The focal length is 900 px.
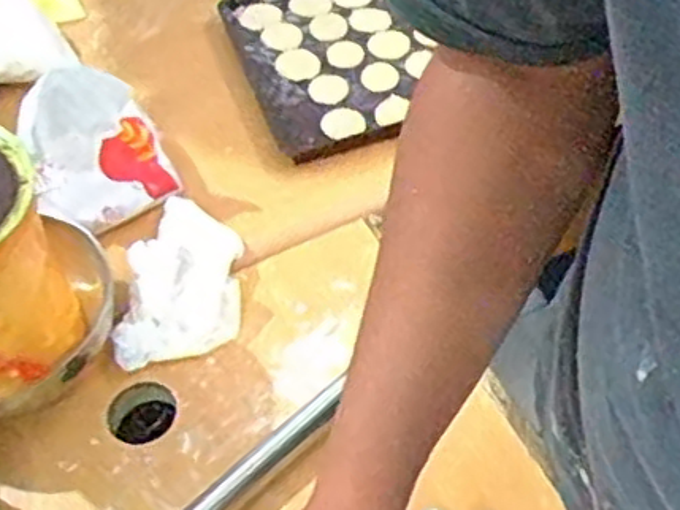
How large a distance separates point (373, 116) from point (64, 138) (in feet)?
0.882

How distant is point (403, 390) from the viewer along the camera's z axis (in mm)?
418

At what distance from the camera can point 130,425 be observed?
64.6 centimetres

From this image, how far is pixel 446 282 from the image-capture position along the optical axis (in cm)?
41.4

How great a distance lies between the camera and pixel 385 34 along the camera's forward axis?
89.1 centimetres

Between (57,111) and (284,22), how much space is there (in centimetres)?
29.7

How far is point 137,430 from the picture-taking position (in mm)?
646

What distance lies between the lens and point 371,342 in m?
0.431

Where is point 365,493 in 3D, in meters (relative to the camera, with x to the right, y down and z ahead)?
(0.012, 0.111, 0.417)

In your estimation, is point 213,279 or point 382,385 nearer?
point 382,385

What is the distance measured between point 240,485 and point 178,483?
0.045 m

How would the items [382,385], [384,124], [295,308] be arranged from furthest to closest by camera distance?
[384,124], [295,308], [382,385]

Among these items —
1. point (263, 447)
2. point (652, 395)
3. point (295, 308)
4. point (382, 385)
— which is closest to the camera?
point (652, 395)

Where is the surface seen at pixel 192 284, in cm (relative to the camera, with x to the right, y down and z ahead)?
(-11.4, 2.3, 70.1)

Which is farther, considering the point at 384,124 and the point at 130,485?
the point at 384,124

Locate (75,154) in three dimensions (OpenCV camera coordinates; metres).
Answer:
(-0.209, -0.079, 0.717)

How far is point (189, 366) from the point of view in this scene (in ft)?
2.178

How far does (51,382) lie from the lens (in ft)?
2.027

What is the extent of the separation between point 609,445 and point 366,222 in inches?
15.60

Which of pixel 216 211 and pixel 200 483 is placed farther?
pixel 216 211

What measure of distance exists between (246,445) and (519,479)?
0.185 m

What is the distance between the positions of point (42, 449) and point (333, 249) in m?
0.263

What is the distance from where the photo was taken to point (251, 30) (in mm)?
898
